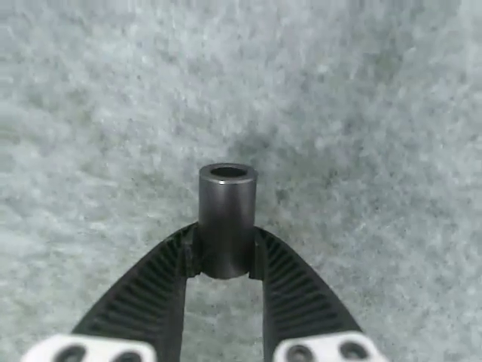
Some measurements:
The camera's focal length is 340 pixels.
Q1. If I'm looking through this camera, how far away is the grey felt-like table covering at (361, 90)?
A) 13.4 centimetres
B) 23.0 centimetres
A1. A

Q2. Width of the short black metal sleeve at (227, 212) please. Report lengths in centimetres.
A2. 1.9 centimetres.

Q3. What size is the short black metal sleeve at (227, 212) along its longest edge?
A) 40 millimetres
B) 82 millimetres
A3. A

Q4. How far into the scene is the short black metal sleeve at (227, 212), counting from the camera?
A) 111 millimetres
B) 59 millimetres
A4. A

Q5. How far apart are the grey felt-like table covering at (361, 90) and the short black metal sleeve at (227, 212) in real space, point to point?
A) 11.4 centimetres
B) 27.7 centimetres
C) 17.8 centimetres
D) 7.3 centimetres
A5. D

